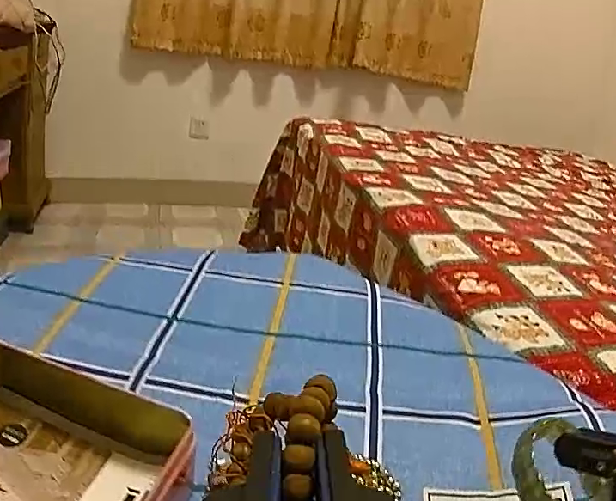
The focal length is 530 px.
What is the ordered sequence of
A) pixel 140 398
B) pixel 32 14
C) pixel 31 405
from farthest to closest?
pixel 32 14, pixel 31 405, pixel 140 398

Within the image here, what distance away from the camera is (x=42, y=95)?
1847 mm

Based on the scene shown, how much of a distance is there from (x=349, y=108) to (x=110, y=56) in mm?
1060

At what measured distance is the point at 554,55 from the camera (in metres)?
2.33

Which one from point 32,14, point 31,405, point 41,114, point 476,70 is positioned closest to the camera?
point 31,405

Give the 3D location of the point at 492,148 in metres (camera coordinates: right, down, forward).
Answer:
(0.547, -0.313, 1.494)

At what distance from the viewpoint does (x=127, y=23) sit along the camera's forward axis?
1.93 meters

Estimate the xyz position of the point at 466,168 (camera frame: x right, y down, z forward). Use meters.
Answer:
(0.360, -0.193, 1.166)

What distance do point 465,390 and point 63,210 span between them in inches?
82.55

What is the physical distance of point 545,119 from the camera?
2480 millimetres

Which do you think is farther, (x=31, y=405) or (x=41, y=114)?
(x=41, y=114)

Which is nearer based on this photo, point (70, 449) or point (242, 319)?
point (70, 449)

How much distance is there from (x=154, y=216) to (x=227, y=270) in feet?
5.85

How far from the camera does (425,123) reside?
7.926 feet

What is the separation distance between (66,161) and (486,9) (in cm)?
200.3

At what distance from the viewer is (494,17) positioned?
2212 mm

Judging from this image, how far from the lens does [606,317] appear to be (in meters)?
0.53

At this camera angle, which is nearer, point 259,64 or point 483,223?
point 483,223

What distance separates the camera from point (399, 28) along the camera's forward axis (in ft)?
6.96

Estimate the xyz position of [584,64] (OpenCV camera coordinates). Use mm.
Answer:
(1430, -1005, 2372)

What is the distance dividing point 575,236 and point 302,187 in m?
0.64

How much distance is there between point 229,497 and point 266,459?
0.01 m

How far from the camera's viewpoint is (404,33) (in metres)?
2.13
